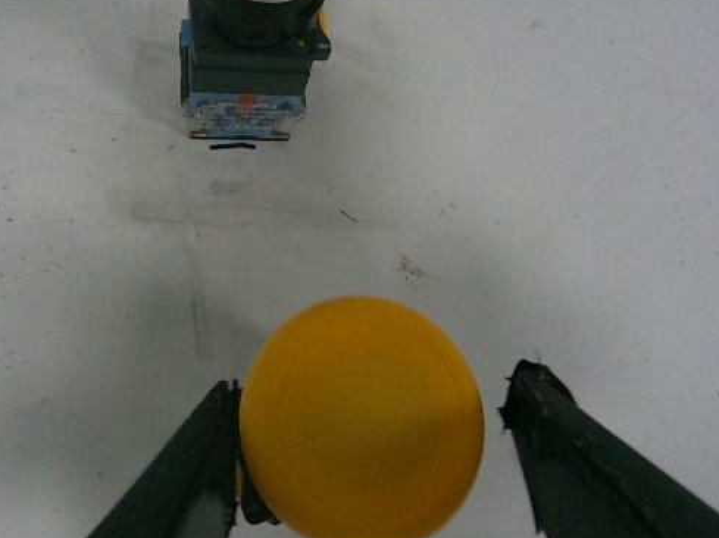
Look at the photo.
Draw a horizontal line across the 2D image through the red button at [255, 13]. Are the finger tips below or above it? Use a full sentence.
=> The finger tips appear below the red button at [255, 13] in the 2D image.
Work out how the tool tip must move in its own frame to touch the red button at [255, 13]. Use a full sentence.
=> The fingertips will meet the red button at [255, 13] after a gripper-frame move of 0.7 inches left, 2.0 inches up and 2.8 inches forward.
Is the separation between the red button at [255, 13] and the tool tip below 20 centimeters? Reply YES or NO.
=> YES.
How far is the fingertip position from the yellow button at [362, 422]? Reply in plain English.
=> Straight-line range from the fingertips to the yellow button at [362, 422]: 0.6 inches.
